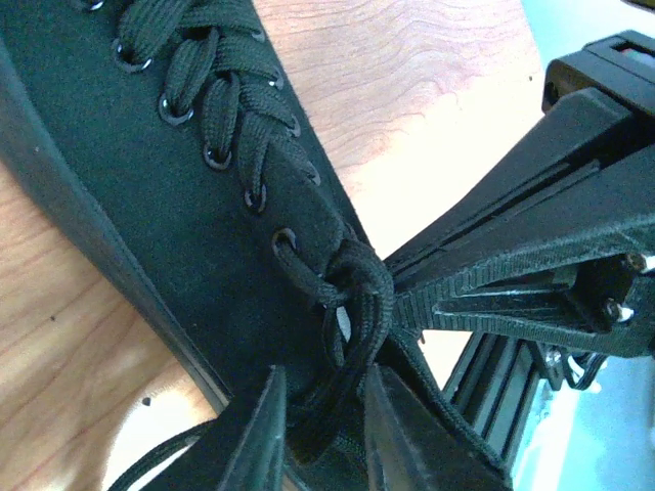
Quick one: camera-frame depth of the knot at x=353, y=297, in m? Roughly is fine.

0.10 metres

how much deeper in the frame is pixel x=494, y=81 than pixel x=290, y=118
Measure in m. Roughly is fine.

0.27 metres

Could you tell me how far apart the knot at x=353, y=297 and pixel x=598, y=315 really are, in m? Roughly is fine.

0.07 metres

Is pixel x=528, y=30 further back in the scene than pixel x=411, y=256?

Yes

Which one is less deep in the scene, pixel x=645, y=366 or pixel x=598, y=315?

Pixel x=598, y=315

